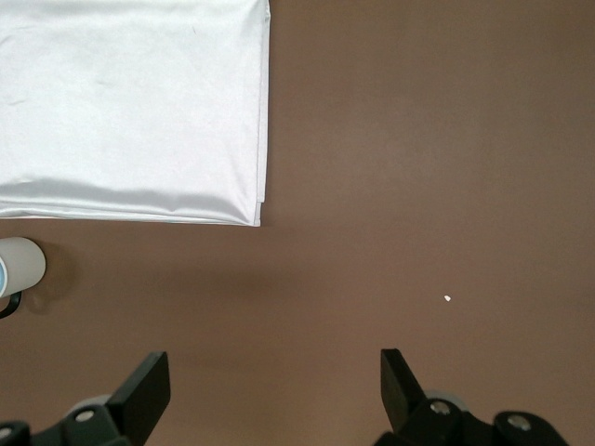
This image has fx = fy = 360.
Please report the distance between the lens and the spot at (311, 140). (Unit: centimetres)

55.7 centimetres or so.

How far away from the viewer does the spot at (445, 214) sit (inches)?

The camera is 22.0 inches from the spot at (445, 214).

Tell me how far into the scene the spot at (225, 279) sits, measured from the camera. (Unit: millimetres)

Close to 585 millimetres.

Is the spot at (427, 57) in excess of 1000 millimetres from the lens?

No

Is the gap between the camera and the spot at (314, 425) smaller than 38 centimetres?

No

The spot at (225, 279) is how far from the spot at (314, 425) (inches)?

Looks like 11.4 inches.

